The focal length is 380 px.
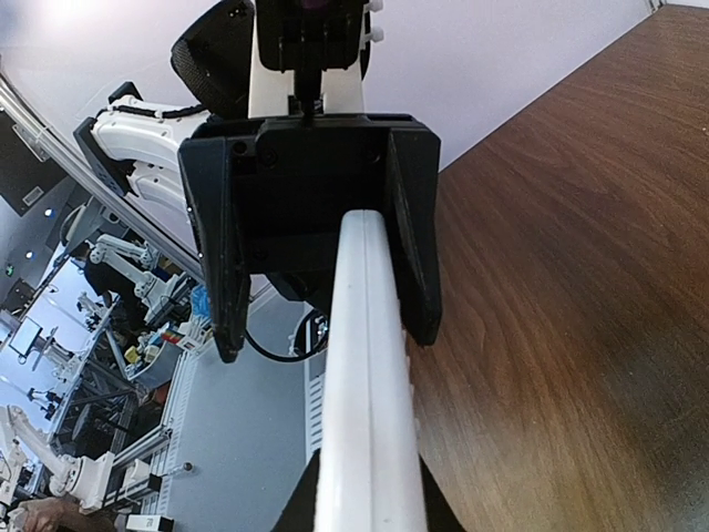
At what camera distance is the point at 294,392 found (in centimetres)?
45.4

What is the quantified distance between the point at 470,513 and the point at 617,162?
358mm

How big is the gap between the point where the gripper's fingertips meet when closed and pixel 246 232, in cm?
10.3

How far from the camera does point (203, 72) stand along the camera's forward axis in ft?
0.597

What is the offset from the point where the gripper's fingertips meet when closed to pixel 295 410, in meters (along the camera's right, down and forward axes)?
(-0.080, 0.123, 0.336)

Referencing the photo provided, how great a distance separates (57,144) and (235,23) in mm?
567

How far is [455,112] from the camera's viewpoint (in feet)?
1.852

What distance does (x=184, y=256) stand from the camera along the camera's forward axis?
2.125 ft

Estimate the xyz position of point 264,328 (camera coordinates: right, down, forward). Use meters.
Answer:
(-0.163, 0.110, 0.622)

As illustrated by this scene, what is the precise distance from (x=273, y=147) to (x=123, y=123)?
29.5 cm

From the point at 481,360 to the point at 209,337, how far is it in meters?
0.644

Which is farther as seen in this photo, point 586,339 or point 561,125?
point 561,125

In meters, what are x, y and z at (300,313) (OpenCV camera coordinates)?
(-0.090, 0.075, 0.566)

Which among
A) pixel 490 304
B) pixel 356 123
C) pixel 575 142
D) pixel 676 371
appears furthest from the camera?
pixel 575 142

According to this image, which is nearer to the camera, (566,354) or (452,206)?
(566,354)

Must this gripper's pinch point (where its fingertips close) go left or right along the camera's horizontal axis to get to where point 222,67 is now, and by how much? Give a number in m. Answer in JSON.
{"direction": "left", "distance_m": 0.079}

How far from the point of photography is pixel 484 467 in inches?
9.49

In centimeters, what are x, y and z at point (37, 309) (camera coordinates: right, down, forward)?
(-324.3, 46.2, 278.6)

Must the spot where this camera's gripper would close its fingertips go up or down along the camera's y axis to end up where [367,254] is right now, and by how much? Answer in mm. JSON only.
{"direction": "up", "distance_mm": 57}

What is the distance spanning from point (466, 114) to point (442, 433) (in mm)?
490

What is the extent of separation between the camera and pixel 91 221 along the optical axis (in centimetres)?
62.8

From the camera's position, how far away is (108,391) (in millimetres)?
2764

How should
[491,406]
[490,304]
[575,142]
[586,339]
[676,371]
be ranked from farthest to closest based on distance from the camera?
1. [575,142]
2. [490,304]
3. [491,406]
4. [586,339]
5. [676,371]

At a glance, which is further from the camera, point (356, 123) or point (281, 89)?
point (281, 89)

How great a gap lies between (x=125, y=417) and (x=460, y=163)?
334.9 cm

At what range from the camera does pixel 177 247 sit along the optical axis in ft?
2.091

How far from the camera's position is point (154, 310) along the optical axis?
3.880ft
